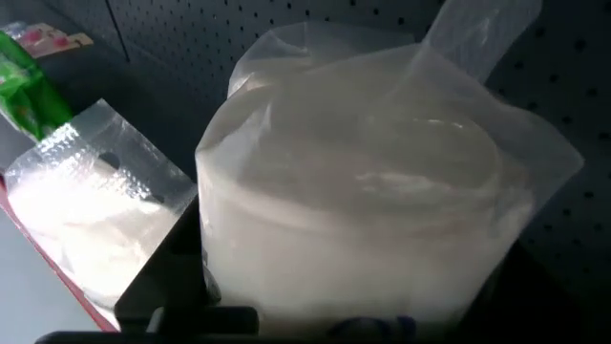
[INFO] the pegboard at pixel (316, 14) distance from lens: 346 mm.
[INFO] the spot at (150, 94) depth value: 619 mm.
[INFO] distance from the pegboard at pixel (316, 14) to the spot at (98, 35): 635 mm.
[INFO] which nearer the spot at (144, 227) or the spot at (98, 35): The spot at (144, 227).
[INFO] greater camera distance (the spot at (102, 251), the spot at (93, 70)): The spot at (93, 70).
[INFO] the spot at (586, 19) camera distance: 206 mm.
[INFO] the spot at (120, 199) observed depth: 233 mm.
